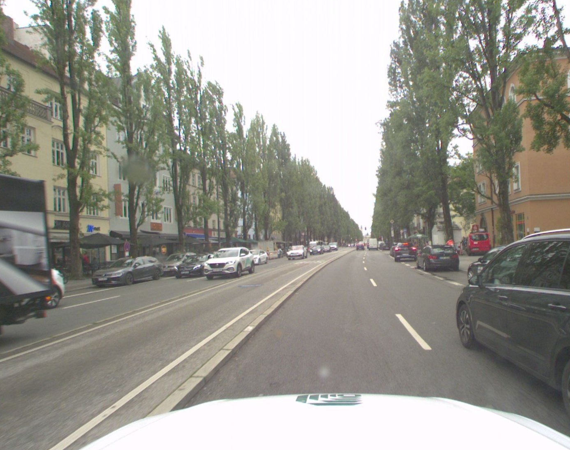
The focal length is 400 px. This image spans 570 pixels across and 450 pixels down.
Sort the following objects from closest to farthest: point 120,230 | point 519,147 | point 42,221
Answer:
point 42,221 < point 519,147 < point 120,230

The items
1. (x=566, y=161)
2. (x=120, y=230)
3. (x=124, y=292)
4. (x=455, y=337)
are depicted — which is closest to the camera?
(x=455, y=337)

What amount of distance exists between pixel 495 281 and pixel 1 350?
8248 millimetres

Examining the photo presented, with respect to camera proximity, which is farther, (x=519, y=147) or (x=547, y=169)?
(x=547, y=169)

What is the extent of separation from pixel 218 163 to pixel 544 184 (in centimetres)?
3761

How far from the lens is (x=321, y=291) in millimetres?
12736

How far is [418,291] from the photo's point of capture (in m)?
12.1

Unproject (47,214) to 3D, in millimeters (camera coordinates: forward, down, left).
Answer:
(9083, -208, 4978)

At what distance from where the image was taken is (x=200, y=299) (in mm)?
12029

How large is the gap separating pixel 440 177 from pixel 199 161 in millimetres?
23138

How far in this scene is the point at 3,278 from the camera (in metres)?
7.80

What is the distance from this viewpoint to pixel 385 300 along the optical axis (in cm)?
1042

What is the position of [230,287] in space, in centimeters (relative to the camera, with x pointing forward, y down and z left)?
(1528, 234, 197)

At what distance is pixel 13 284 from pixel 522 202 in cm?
3765

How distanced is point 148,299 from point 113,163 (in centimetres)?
3042

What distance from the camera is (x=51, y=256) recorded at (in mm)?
9066

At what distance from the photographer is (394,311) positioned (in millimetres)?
8600

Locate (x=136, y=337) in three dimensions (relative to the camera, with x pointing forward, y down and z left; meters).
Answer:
(7.16, 1.94, 2.54)

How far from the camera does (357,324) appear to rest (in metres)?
7.33

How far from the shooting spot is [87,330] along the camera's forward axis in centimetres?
821

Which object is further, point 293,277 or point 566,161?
point 566,161

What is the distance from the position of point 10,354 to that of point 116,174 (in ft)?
123

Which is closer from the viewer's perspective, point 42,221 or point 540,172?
point 42,221
